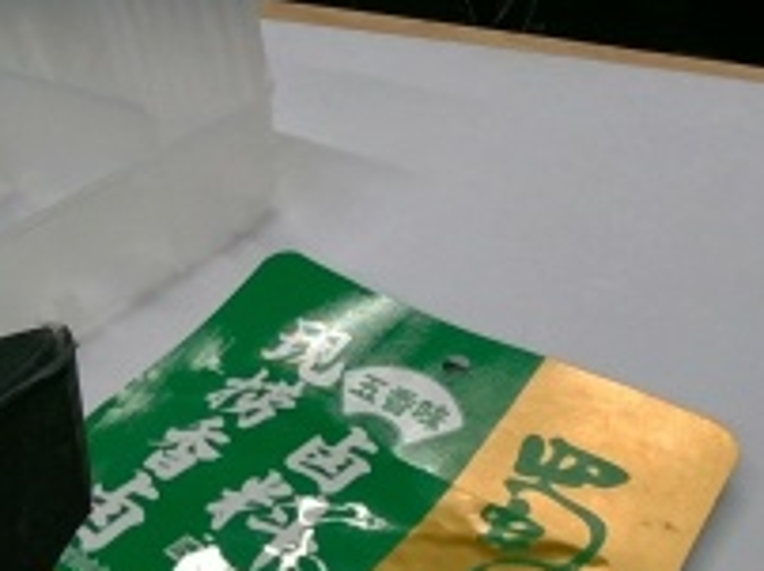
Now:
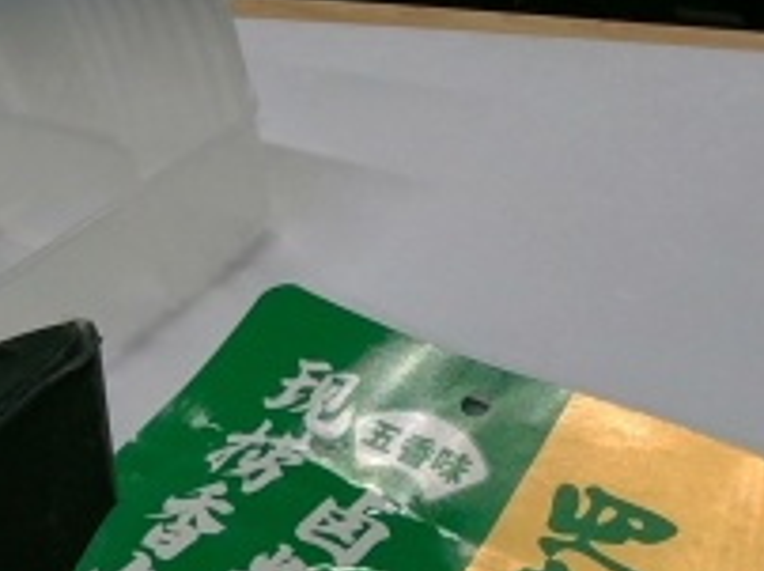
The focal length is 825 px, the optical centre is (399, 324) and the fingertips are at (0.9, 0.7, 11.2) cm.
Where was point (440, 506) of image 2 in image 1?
[418, 449]
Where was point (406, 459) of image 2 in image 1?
[389, 407]
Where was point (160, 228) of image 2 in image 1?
[175, 192]
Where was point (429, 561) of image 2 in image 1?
[405, 493]
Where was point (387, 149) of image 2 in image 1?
[390, 143]
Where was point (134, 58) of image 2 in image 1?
[160, 37]
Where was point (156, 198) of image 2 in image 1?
[175, 163]
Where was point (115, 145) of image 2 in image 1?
[141, 111]
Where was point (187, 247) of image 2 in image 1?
[198, 213]
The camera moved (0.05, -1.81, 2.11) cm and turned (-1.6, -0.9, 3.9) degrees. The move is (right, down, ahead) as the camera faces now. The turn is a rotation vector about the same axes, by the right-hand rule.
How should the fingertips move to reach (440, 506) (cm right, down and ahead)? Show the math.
Match in image 1: (418, 449)
Lens distortion: small
Without the rotation = (418, 449) rotated by (1.6, 0.9, -3.9) degrees = (439, 424)
Parallax in y = 424 − 506 = -82 px
Pixels from centre = 424 − 324 = 100 px
Depth = (focal length × move down − pixels from centre × move ahead) / parallax = (825 × (-1.81) − 100 × 2.11) / (-82) = (-1493.25 − 211) / (-82) = -1704.25 / (-82) = 20.8 cm
Right of the camera = (x − centre x) × depth / focal length = (440 − 399) × 20.8 / 825 = 1.0 cm
Down from the camera = (y − centre y) × depth / focal length = (506 − 324) × 20.8 / 825 = 4.6 cm
From the fingertips = (right, down, depth) − fingertips = (1.0, 4.6, 20.8) − (0.9, 0.7, 11.2) = (0.1, 3.9, 9.6) cm
Between the fingers? no
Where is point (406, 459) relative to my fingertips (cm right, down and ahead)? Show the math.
Match in image 1: (389, 407)
Lens distortion: small
Without the rotation = (389, 407) rotated by (1.6, 0.9, -3.9) degrees = (407, 384)
Parallax in y = 384 − 459 = -75 px
Pixels from centre = 384 − 324 = 60 px
Depth = (focal length × move down − pixels from centre × move ahead) / parallax = (825 × (-1.81) − 60 × 2.11) / (-75) = (-1493.25 − 126.6) / (-75) = -1619.85 / (-75) = 21.6 cm
Right of the camera = (x − centre x) × depth / focal length = (406 − 399) × 21.6 / 825 = 0.2 cm
Down from the camera = (y − centre y) × depth / focal length = (459 − 324) × 21.6 / 825 = 3.5 cm
From the fingertips = (right, down, depth) − fingertips = (0.2, 3.5, 21.6) − (0.9, 0.7, 11.2) = (-0.7, 2.8, 10.4) cm
Between the fingers? no
